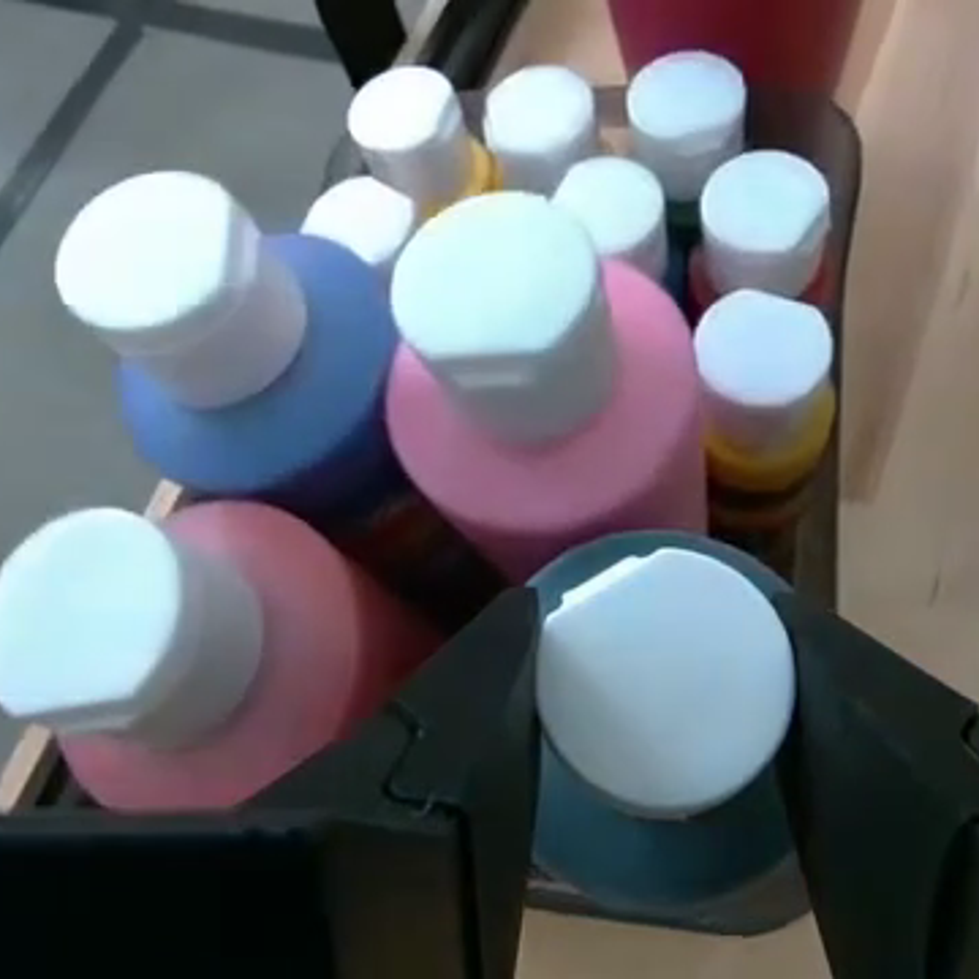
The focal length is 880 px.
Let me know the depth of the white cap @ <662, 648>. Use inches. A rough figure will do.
3 inches
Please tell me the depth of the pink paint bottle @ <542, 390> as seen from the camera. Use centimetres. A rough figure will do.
11 centimetres
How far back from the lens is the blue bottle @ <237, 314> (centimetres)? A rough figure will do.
12 centimetres
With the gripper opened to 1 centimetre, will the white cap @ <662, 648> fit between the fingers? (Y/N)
N
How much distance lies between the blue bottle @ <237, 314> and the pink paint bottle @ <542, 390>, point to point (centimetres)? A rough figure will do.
4 centimetres
